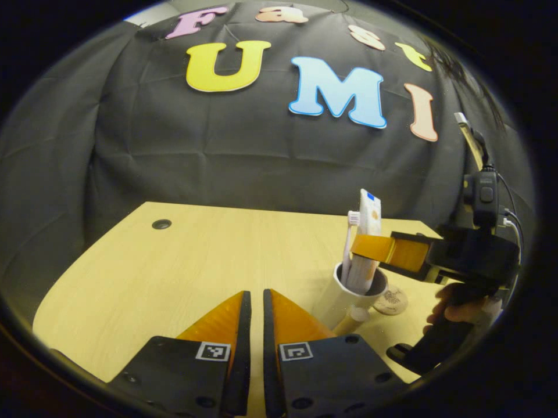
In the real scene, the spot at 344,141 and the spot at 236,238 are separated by 0.599 metres, point to point.
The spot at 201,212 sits 0.605 metres from the camera.
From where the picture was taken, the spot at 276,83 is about 0.596 metres away.
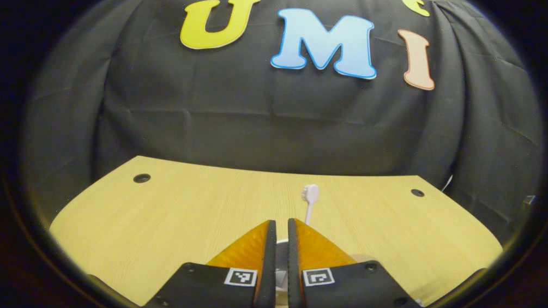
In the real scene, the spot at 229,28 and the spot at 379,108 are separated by 0.750 metres, point to point.
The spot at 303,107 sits 0.624 metres from the camera.
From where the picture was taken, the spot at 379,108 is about 0.610 metres away.
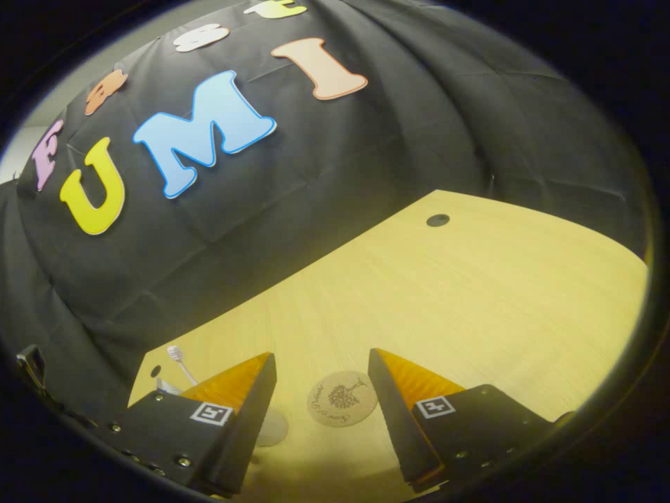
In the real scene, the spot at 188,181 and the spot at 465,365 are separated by 0.690 metres, point to point.
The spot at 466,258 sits 0.348 metres from the camera.
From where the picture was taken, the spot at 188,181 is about 0.460 metres away.
